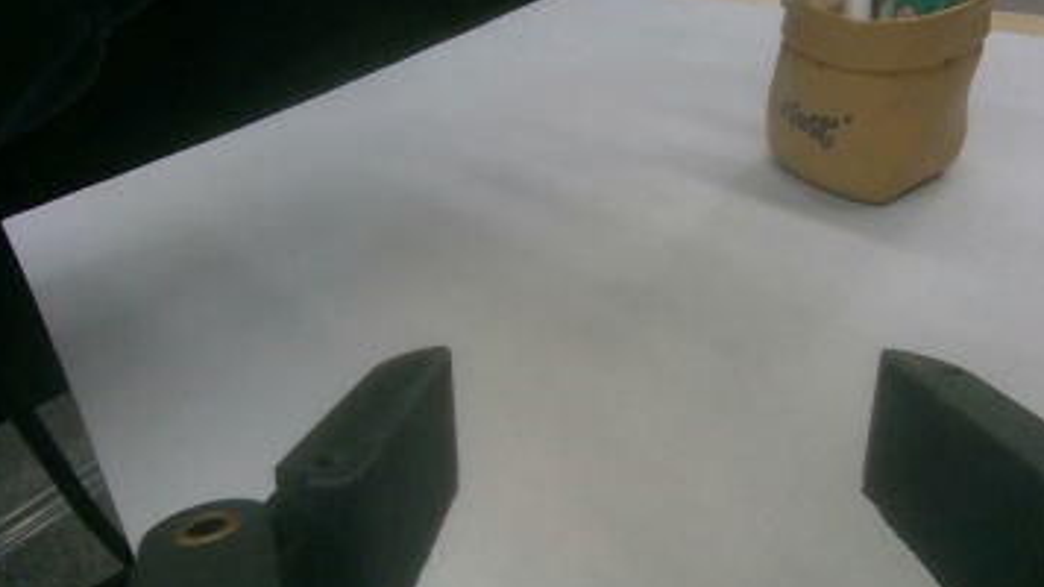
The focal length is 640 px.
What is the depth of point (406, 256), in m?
0.302
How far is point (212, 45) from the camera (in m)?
0.772
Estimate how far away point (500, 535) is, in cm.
18.6
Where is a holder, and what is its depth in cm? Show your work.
Location: (869, 112)
Edges: (774, 77), (965, 102)
Size in pixels = sqrt((965 - 774)^2 + (102 - 77)^2) = 193 px
Physical size ≈ 7.7 cm
Distance = focal length * physical size / size in pixels = 640 * 7.7 / 193 = 25.5 cm
